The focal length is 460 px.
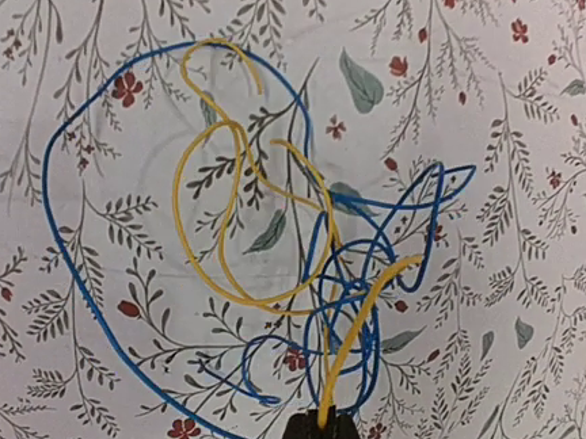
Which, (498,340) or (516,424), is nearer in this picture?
(498,340)

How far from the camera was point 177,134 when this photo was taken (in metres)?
0.20

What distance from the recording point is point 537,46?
262 mm

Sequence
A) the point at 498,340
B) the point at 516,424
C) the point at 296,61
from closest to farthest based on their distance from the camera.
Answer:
the point at 296,61, the point at 498,340, the point at 516,424

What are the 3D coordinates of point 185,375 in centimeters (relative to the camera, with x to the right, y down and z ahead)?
(-5.6, 8.1, 22.7)

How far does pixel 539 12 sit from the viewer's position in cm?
25.7

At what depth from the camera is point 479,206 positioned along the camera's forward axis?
0.27 meters

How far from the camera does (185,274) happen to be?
21.6 centimetres

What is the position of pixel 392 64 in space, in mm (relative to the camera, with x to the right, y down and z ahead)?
(52, -81, 229)

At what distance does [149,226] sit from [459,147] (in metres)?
0.17

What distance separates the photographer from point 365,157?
0.770ft

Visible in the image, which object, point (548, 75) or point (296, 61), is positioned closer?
point (296, 61)

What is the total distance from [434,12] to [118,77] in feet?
0.56

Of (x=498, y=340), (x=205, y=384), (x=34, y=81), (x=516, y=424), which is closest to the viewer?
(x=34, y=81)

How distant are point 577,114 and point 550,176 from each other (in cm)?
5.4

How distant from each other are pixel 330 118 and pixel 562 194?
7.63 inches

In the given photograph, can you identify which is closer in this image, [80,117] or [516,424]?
[80,117]

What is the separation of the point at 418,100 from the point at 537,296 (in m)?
0.18

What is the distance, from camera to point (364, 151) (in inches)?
9.21

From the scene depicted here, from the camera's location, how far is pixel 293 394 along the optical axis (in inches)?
9.92

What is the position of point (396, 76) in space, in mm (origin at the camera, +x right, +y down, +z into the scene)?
(54, -75, 231)

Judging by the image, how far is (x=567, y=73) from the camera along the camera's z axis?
0.906 ft

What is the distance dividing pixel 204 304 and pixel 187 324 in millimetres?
13
